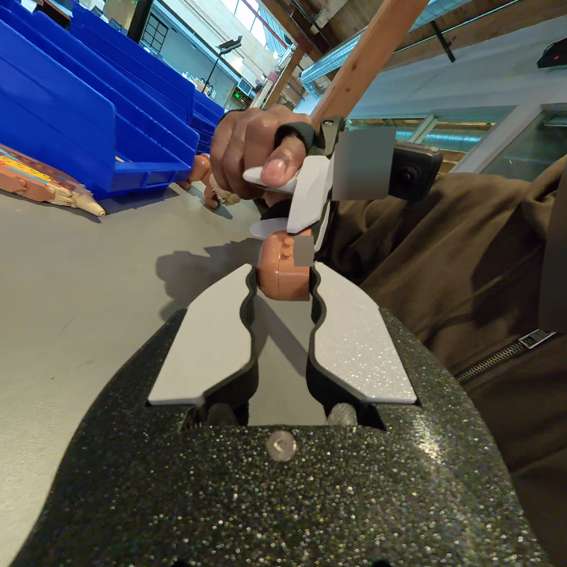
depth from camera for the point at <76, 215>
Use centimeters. It's 23 cm away.
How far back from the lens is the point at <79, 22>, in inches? 19 in from the camera.
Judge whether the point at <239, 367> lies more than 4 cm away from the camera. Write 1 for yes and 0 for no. 1
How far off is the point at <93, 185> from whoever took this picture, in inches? 9 in or so.
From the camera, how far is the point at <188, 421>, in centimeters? Estimated at 6 cm.
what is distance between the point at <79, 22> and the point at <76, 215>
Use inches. ~23 in
